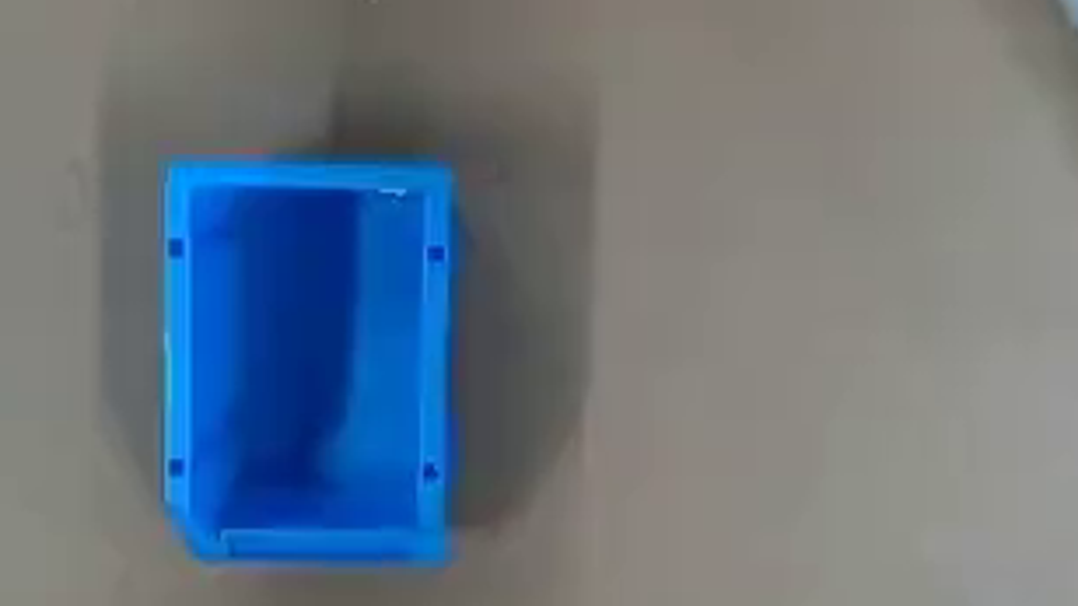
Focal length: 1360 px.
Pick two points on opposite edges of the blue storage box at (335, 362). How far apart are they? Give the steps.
True size ≈ 11.3 cm
Opposite edges: (166, 362), (449, 362)
Apparent size = 449 − 166 = 283 px
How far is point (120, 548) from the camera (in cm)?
62.6
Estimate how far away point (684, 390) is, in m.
0.622
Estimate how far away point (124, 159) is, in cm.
61.2
